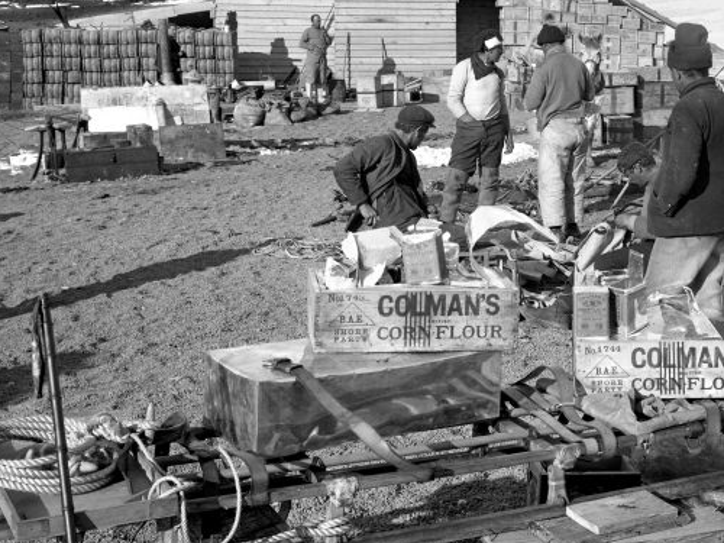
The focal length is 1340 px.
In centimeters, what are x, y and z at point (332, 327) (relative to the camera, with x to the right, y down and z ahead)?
(-11, 21, 502)

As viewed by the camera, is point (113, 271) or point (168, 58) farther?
point (168, 58)

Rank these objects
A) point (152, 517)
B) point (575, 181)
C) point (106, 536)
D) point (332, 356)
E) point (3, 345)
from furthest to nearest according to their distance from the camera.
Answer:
point (575, 181) → point (3, 345) → point (106, 536) → point (332, 356) → point (152, 517)

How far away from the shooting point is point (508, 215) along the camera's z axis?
982cm

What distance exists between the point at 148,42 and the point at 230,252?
1476 cm

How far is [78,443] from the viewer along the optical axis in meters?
4.40

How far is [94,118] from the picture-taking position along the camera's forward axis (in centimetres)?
1999

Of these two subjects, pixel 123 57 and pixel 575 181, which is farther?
pixel 123 57

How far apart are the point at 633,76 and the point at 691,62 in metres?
12.2

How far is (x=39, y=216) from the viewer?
14518mm

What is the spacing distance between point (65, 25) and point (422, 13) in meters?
7.07

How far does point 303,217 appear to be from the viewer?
45.2 ft

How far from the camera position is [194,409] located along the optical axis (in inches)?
305

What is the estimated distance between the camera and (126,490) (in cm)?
432

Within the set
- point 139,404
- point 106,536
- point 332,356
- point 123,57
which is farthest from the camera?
point 123,57

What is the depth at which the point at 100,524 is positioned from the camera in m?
4.20

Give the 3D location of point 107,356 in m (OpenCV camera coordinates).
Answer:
(-1.66, 0.55, 9.01)

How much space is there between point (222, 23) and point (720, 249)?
75.6 feet

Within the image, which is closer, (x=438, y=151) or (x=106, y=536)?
(x=106, y=536)

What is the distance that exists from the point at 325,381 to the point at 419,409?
41 cm

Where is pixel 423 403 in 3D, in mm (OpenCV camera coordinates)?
(232, 493, 5063)

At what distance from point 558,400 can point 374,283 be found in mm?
978

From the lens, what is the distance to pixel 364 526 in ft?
20.5
